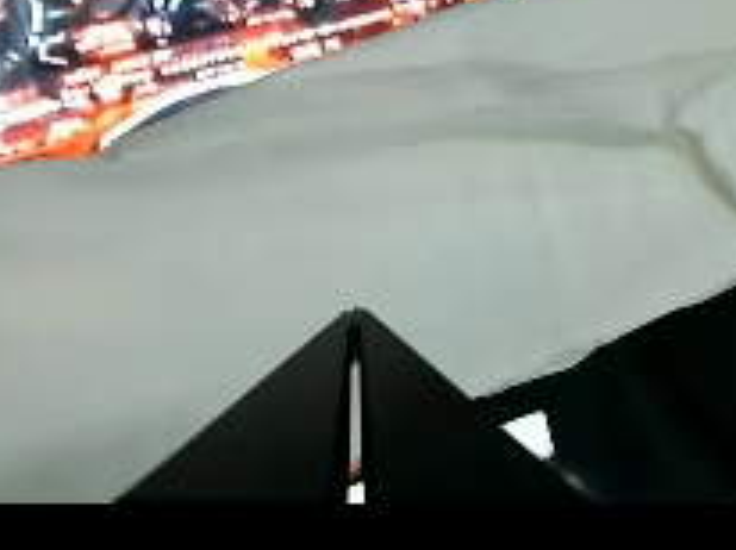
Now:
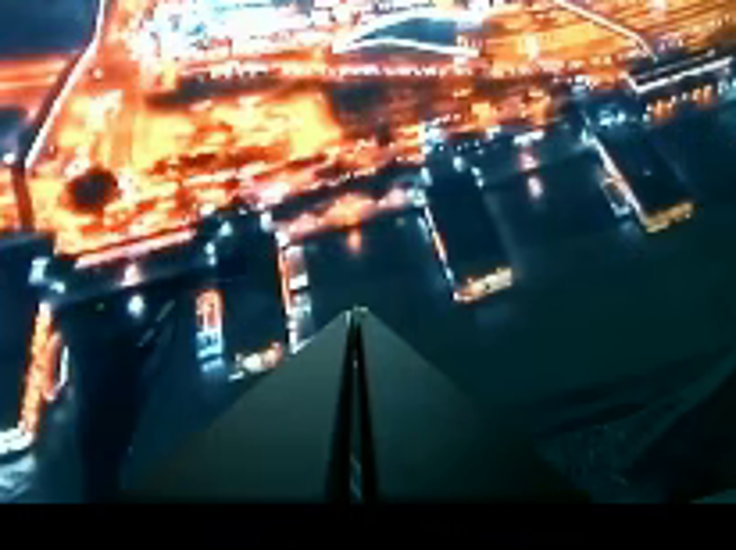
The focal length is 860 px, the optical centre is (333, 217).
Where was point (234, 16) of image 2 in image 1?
out of view
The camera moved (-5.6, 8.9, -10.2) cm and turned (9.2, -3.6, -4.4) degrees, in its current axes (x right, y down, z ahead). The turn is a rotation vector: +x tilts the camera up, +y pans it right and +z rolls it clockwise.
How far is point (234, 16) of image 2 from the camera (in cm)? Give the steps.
Same point in image 1: out of view, so can't triangulate
Depth ≈ 36.5 cm
